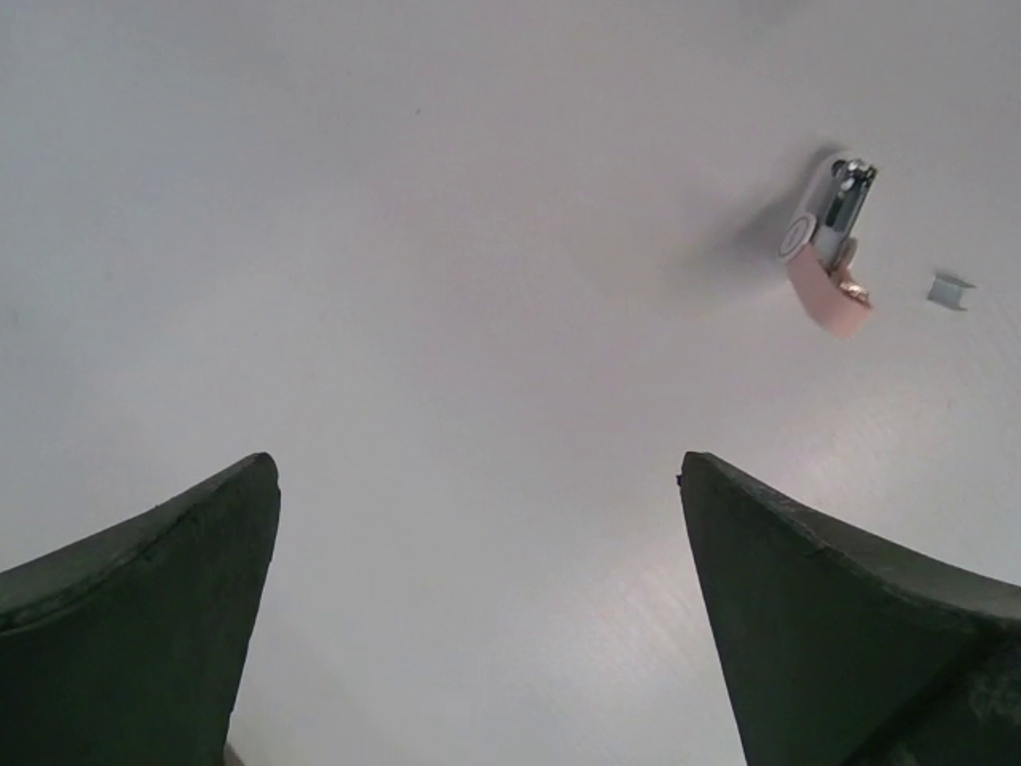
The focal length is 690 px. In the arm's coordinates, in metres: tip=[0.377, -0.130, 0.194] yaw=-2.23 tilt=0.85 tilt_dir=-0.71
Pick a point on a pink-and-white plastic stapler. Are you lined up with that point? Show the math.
Pink-and-white plastic stapler: at (819, 246)
Going straight down, the gripper lands at: (462, 413)
Gap right in the picture ≈ 0.167 m
Gap up in the picture ≈ 0.077 m
Picture right, in the arm's axes = (cos(yaw), sin(yaw)) = (cos(-2.23), sin(-2.23)) = (-0.612, -0.790)
Picture up, in the arm's axes = (-sin(yaw), cos(yaw)) = (0.790, -0.612)
Move = gap right × picture right + gap up × picture up = 0.167 × (-0.612, -0.790) + 0.077 × (0.790, -0.612) = (-0.041, -0.179) m
New position = tip + move = (0.377, -0.130) + (-0.041, -0.179) = (0.336, -0.309) m
Distance to move = √((-0.041)² + (-0.179)²) = 0.184 m
Lined up (within 0.02 m)? 0.184 ≥ 0.02, so no
